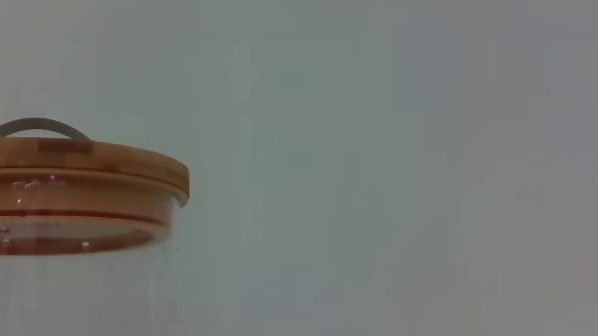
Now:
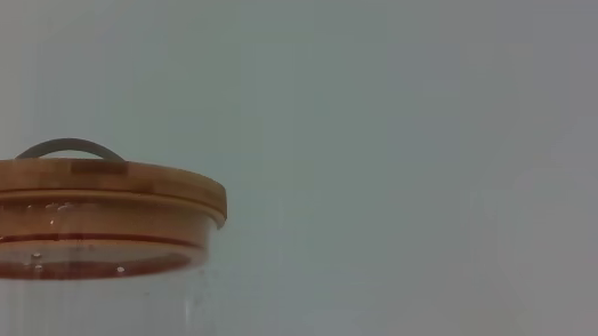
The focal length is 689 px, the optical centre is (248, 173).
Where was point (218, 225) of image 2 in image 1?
[181, 203]
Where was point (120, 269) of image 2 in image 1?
[85, 243]
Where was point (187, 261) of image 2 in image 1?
[151, 237]
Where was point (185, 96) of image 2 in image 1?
[151, 79]
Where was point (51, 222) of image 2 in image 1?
[19, 199]
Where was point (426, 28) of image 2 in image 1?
[385, 16]
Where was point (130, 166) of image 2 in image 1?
[95, 145]
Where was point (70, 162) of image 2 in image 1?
[37, 141]
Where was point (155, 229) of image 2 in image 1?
[119, 206]
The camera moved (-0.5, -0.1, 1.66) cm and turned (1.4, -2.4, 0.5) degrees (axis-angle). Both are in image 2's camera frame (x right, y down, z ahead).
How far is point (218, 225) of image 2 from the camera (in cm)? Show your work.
Same point in image 1: (181, 203)
Lens distortion: small
Corrected for the turn = (181, 203) rotated by (-1.4, 2.4, -0.5) degrees = (210, 220)
Disparity in x = 210 - 218 = -8 px, too small to triangulate
Estimated depth ≈ 35.0 cm
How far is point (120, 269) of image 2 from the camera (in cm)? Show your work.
Same point in image 1: (85, 243)
Lens distortion: small
Corrected for the turn = (85, 243) rotated by (-1.4, 2.4, -0.5) degrees = (115, 261)
Disparity in y = 261 - 269 = -8 px, too small to triangulate
Estimated depth ≈ 36.6 cm
